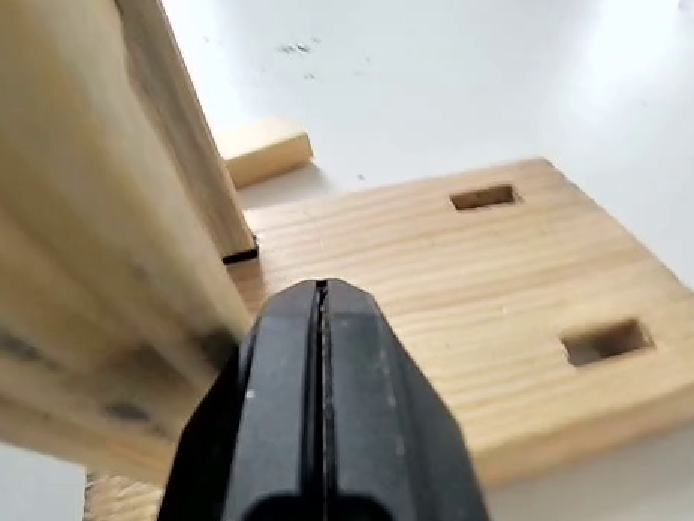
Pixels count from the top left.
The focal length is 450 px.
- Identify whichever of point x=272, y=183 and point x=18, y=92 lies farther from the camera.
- point x=272, y=183
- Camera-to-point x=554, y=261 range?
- approximately 19.4 centimeters
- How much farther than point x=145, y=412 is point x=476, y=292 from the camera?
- approximately 10.0 centimeters
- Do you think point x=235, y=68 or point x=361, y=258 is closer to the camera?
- point x=361, y=258
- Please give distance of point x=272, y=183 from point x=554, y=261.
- approximately 15.7 centimeters
